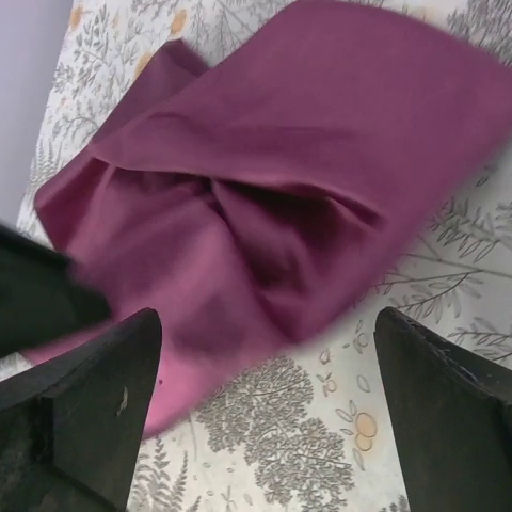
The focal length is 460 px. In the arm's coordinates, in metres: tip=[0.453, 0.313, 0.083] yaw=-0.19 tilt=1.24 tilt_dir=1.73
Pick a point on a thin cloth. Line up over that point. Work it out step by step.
Thin cloth: pixel (229, 212)
Where the gripper would land: (390, 329)
Error right in the picture ≈ -0.065 m
Error up in the picture ≈ 0.060 m
Picture right, in the arm's axes = (cos(yaw), sin(yaw)) = (cos(-0.19), sin(-0.19)) = (0.982, -0.189)
Picture up, in the arm's axes = (-sin(yaw), cos(yaw)) = (0.189, 0.982)
Move = error right · picture right + error up · picture up = -0.065 · (0.982, -0.189) + 0.060 · (0.189, 0.982) = (-0.052, 0.071) m
Goal = tip + move = (0.453, 0.313) + (-0.052, 0.071) = (0.401, 0.384) m
Distance to move = √((-0.052)² + 0.071²) = 0.088 m
Already lined up (within 0.02 m)? 0.088 ≥ 0.02, so no
